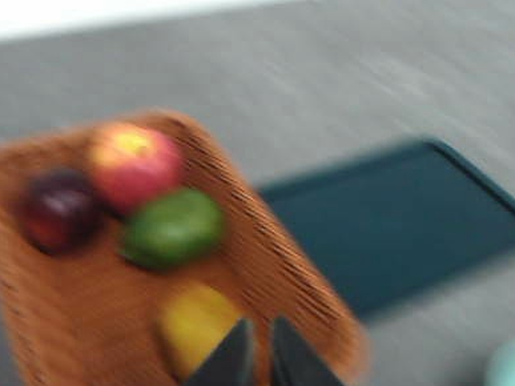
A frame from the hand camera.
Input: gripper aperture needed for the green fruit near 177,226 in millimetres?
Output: About 51 millimetres.
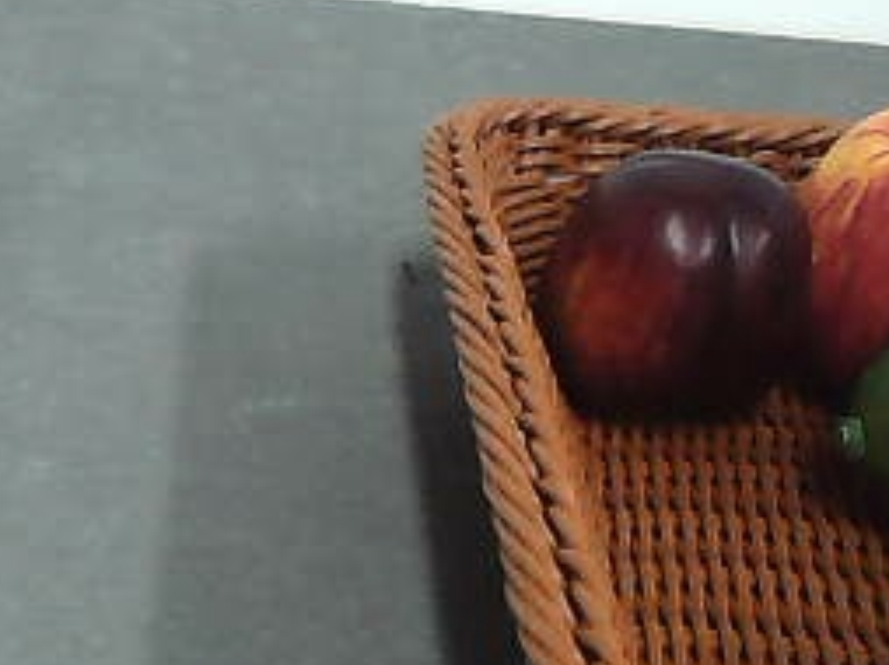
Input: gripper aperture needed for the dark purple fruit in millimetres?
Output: About 61 millimetres.
